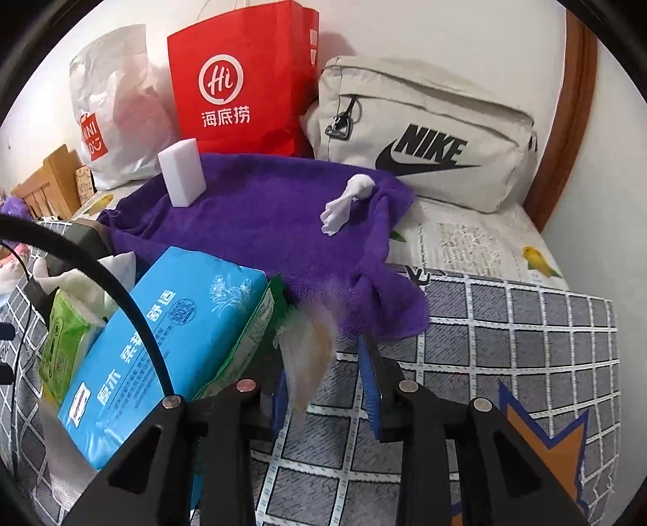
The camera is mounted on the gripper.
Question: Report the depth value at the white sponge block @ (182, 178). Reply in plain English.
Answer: Somewhere near 252 millimetres.

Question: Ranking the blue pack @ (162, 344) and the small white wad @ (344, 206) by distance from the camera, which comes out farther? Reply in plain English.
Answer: The small white wad is farther.

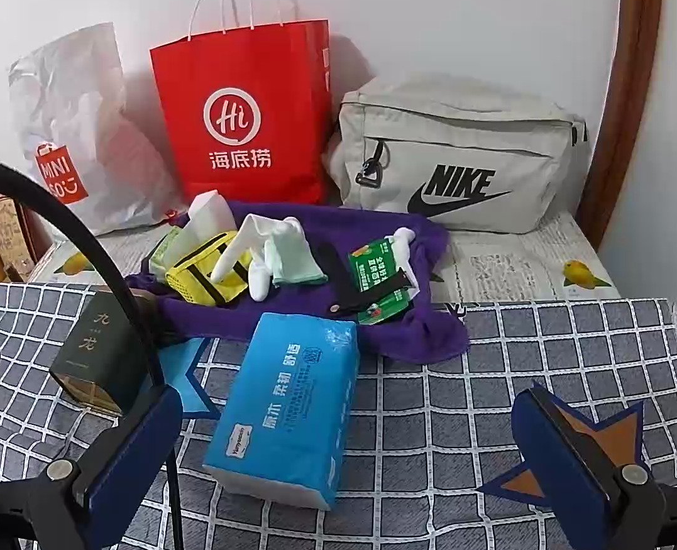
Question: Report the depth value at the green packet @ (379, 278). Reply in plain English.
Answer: Somewhere near 431 millimetres.

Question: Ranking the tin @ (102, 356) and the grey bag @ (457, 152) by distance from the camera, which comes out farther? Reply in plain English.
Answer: The grey bag is farther.

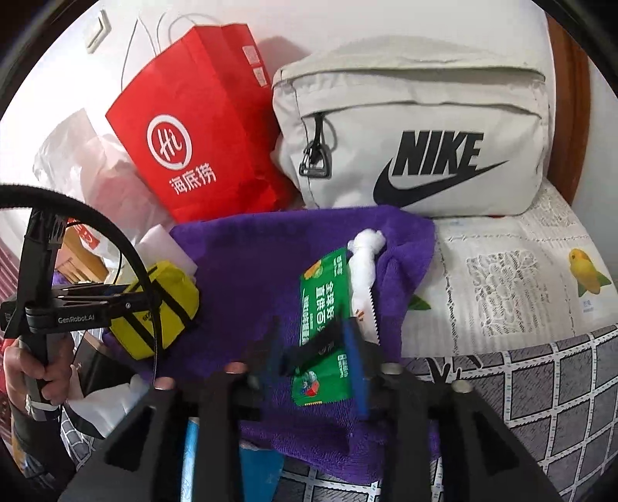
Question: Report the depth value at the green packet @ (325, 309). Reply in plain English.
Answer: Somewhere near 175 millimetres.

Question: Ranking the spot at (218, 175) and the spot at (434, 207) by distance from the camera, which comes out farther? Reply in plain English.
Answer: The spot at (218, 175) is farther.

